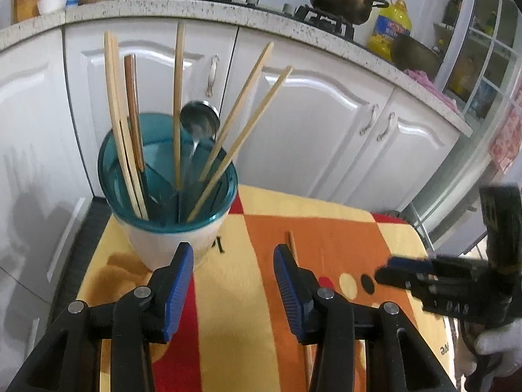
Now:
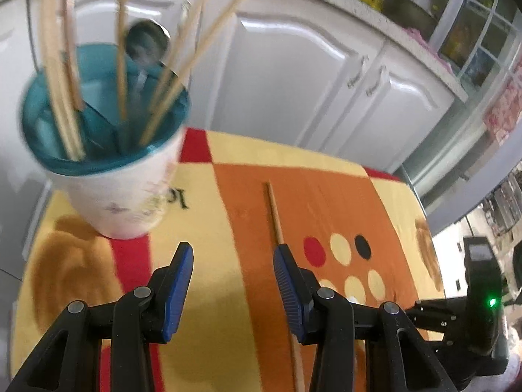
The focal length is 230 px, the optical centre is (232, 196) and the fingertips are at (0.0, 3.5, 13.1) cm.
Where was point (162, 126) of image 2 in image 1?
[213, 193]
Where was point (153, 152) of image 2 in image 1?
[214, 220]
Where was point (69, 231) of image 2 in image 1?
[123, 266]
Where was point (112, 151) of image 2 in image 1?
[173, 212]
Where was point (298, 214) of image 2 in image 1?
[313, 257]
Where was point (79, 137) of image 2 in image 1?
[141, 194]
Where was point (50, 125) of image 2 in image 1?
[119, 181]
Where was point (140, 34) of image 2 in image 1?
[199, 116]
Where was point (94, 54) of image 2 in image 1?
[153, 121]
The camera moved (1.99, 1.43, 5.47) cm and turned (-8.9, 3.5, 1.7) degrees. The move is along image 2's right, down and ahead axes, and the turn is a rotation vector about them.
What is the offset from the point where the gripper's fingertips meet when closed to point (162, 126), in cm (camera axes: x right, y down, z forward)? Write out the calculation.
Match in image 1: (213, 193)
Lens distortion: too large to triangulate
Estimated depth ≈ 14.7 cm
Right of the camera ≈ -4.8 cm
Down from the camera ≈ -4.7 cm
Offset = (right, down, depth) - fingertips = (-4.8, -4.7, 14.7) - (0.0, 3.5, 13.1) = (-4.8, -8.2, 1.6) cm
Would the fingertips close on that exact spot? no
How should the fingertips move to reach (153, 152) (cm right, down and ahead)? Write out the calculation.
Match in image 1: (214, 220)
Lens distortion: too large to triangulate
Estimated depth ≈ 11.9 cm
Right of the camera ≈ -4.3 cm
Down from the camera ≈ -2.4 cm
Offset = (right, down, depth) - fingertips = (-4.3, -2.4, 11.9) - (0.0, 3.5, 13.1) = (-4.3, -5.9, -1.2) cm
Would the fingertips close on that exact spot? no
